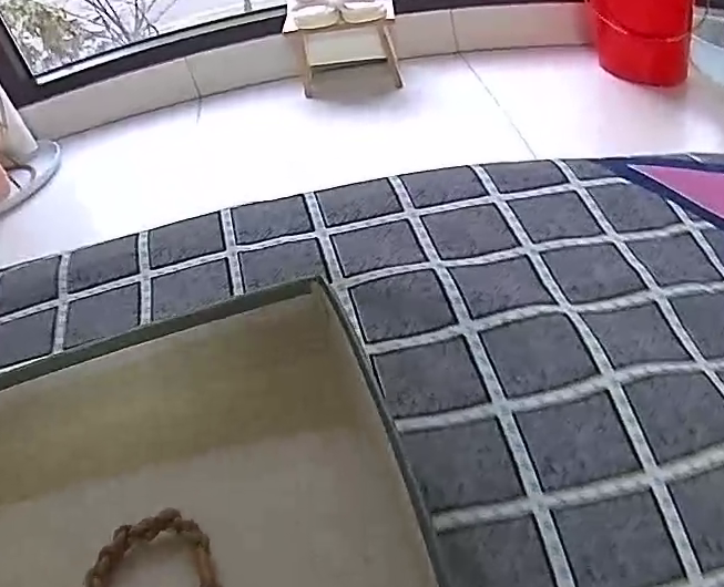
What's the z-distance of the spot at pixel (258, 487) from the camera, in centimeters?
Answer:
Roughly 21.5 cm from the viewpoint.
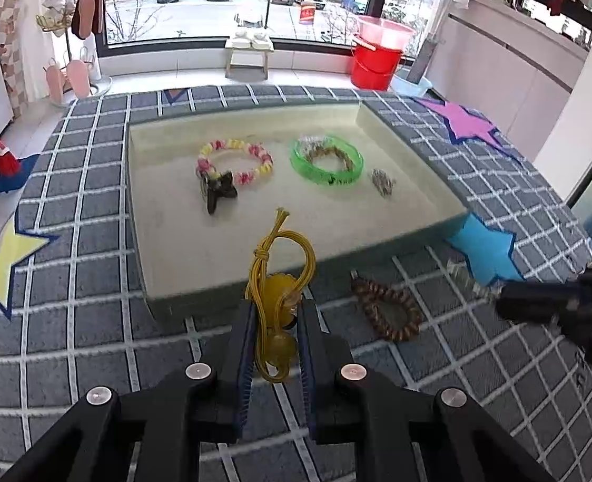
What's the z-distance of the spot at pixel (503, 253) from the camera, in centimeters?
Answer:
Roughly 30.2 cm from the viewpoint.
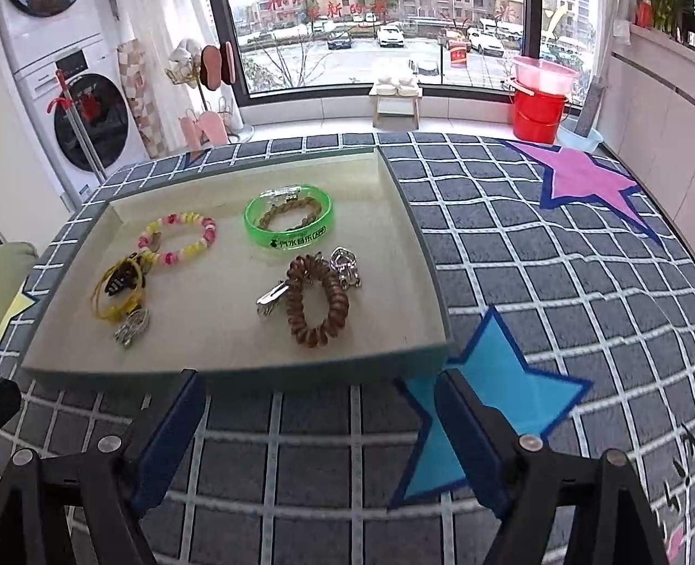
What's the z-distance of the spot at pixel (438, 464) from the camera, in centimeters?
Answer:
Roughly 14.7 cm from the viewpoint.
